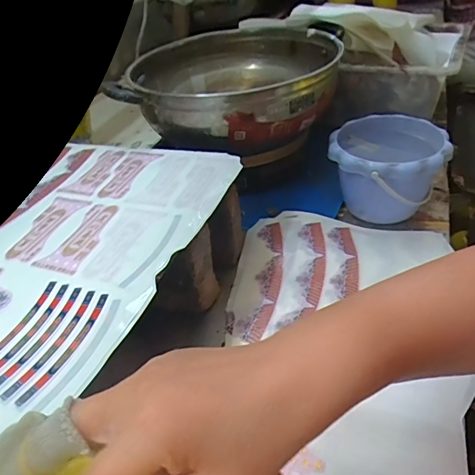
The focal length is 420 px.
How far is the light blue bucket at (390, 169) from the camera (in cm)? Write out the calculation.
Endpoints: (327, 156), (452, 156)
True span ≈ 18.1 cm
Apparent span = 452 - 327 = 125 px
Depth = focal length * true span / apparent span = 420 * 18.1 / 125 = 60.8 cm
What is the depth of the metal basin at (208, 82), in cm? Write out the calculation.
Endpoints: (103, 90), (335, 90)
True span ≈ 38.0 cm
Apparent span = 335 - 103 = 232 px
Depth = focal length * true span / apparent span = 420 * 38.0 / 232 = 68.8 cm
